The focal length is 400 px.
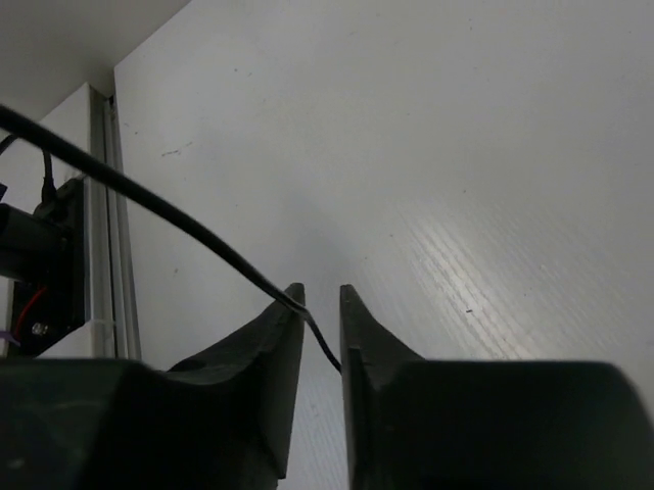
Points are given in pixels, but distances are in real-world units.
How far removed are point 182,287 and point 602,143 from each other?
293 millimetres

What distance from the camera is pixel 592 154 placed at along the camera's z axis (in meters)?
0.212

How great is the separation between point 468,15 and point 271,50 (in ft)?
0.627

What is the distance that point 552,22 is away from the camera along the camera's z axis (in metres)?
0.259

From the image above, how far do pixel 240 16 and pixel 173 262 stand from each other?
0.302 metres

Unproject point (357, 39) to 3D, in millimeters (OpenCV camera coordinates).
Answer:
(18, -174, 342)

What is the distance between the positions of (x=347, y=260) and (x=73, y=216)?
0.326m

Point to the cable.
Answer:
(153, 199)

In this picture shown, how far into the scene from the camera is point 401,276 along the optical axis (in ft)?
0.760

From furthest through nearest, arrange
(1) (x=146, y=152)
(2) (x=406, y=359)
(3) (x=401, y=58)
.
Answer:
(1) (x=146, y=152) → (3) (x=401, y=58) → (2) (x=406, y=359)

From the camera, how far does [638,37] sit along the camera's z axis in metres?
0.228

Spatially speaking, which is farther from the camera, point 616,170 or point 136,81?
point 136,81

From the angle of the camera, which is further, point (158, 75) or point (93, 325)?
point (158, 75)

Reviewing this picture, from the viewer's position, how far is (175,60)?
479mm

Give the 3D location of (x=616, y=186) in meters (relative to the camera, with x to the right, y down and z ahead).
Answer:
(0.141, -0.028, 0.200)

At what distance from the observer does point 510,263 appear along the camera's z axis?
20.7cm

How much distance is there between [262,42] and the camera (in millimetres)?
408

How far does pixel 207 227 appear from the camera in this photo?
32.6 centimetres
